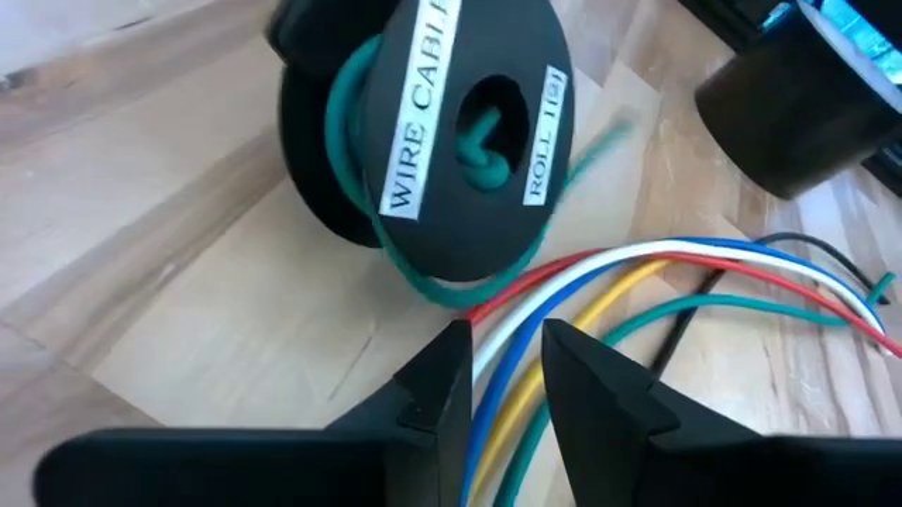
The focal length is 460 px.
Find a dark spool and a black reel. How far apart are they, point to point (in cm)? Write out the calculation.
Dark spool: at (799, 119), depth ≈ 26.4 cm
Black reel: at (474, 57), depth ≈ 9.0 cm
Gap across the image ≈ 20.2 cm
Depth gap = 26.4 - 9.0 = 17.4 cm
Distance = √(gap across the image² + depth gap²) = √(20.2² + 17.4²) = 26.7 cm
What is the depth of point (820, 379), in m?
0.207
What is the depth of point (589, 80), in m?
0.242
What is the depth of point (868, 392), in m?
0.225
